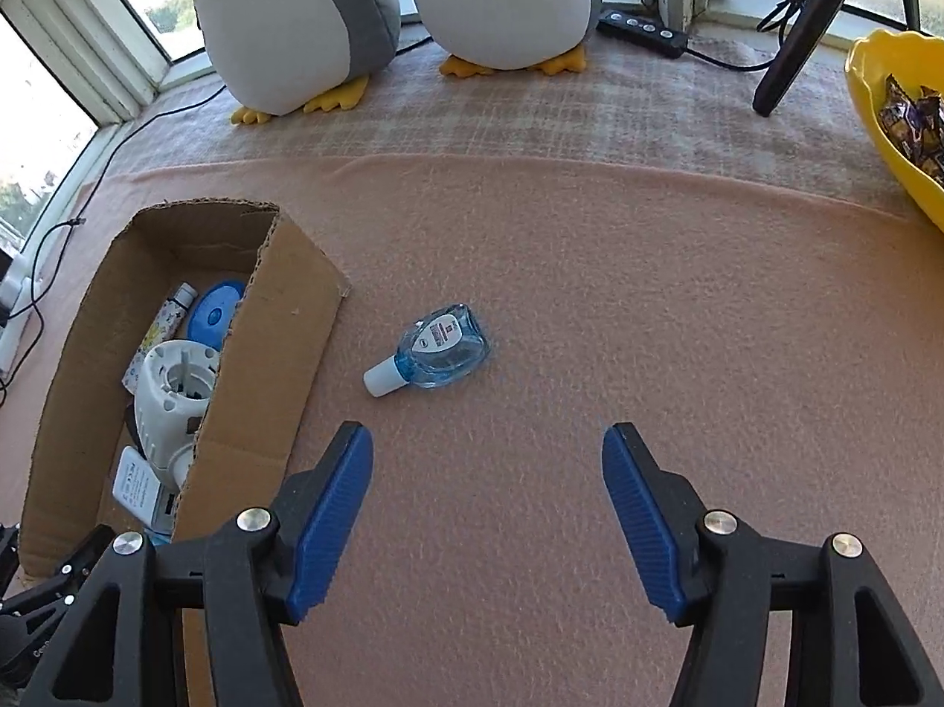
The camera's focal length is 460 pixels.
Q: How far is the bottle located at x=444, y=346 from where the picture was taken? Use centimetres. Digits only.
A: 18.5
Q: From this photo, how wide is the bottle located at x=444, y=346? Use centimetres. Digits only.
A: 2.8
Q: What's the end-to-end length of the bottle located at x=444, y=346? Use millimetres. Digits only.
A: 55
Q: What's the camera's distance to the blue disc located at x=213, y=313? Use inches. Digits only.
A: 8.7
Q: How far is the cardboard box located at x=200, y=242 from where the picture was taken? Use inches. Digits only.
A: 9.7
